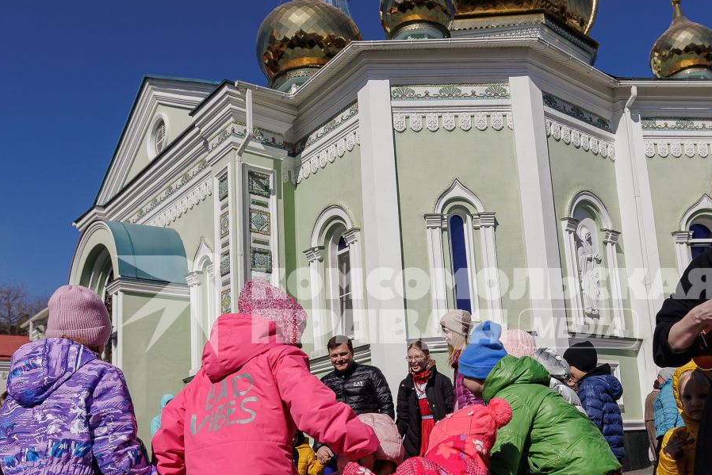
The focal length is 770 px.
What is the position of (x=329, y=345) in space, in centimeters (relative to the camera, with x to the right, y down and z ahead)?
(-21, 91, 641)

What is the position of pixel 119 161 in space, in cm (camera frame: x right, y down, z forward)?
(-639, -202, 2177)

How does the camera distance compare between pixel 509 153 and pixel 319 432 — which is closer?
pixel 319 432

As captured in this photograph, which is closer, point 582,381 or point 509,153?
point 582,381

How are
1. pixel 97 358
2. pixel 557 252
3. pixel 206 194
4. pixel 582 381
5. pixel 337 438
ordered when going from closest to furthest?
pixel 337 438
pixel 97 358
pixel 582 381
pixel 557 252
pixel 206 194

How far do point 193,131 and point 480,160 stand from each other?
6675 mm

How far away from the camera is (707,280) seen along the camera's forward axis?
8.88 feet

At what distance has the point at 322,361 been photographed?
550 inches

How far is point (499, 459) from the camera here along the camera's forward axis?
3.20 metres

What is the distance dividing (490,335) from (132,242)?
14.6 metres

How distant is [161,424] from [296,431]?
0.53m

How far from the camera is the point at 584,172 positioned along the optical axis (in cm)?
1454

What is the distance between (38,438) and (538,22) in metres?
16.3

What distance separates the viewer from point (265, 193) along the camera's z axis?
50.7 feet

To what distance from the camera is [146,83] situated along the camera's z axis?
20.0m

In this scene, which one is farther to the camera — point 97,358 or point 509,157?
point 509,157

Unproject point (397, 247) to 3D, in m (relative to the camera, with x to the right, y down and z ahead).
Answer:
(0.74, 0.18, 13.32)

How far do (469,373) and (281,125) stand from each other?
42.6ft

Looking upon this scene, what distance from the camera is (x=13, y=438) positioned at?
283cm

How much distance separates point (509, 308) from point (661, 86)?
237 inches

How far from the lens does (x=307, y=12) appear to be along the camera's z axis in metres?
18.2

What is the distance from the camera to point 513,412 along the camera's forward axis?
130 inches

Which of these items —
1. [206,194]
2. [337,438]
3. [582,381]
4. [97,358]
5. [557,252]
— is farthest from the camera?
[206,194]
